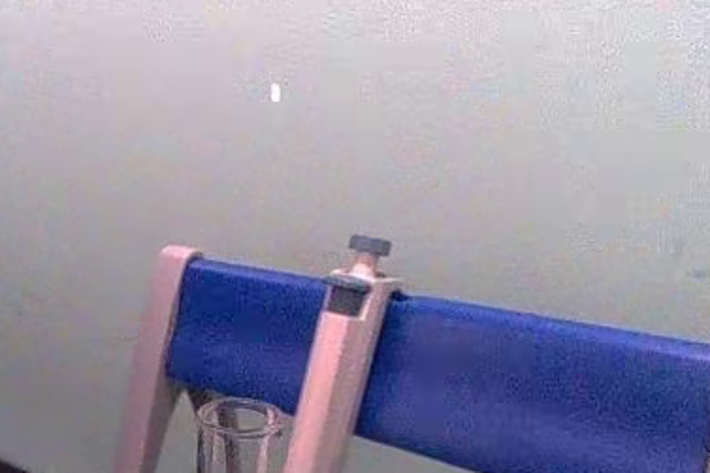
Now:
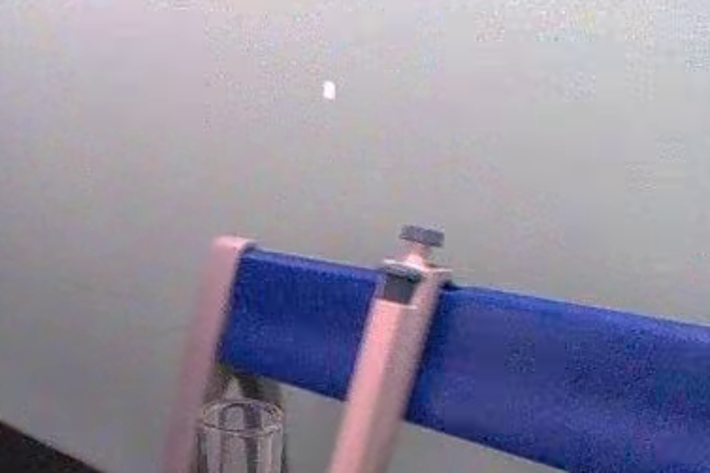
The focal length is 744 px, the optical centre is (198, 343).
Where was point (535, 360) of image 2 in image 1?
[485, 371]
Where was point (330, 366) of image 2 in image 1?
[280, 379]
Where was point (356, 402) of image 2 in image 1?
[306, 416]
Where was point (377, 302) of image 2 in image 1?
[325, 314]
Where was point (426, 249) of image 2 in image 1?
[373, 259]
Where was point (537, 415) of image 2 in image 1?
[488, 427]
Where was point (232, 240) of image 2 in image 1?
[177, 249]
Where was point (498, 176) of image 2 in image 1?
[445, 180]
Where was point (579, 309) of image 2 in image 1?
[528, 317]
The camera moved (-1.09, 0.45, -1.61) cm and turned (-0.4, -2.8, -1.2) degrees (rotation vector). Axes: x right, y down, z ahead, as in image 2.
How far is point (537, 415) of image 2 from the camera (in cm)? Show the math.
Match in image 1: (488, 427)
Lens distortion: small
With the camera's turn undone = (488, 427) rotated by (0.4, 2.8, 1.2) degrees = (529, 430)
Parallax in y = 430 − 415 = 15 px
Pixels from centre = 430 − 343 = 87 px
Depth = (focal length × move down − pixels from centre × move ahead) ÷ parallax = (744 × 0.45 − 87 × (-1.61)) ÷ 15 = (334.8 − (-140.07)) ÷ 15 = 474.87 ÷ 15 = 31.7 cm
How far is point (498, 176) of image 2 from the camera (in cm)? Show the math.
Match in image 1: (445, 180)
Lens distortion: small
With the camera's turn undone = (445, 180) rotated by (0.4, 2.8, 1.2) degrees = (490, 177)
Parallax in x = 490 − 498 = -8 px, too small to triangulate
Depth ≈ 42.4 cm
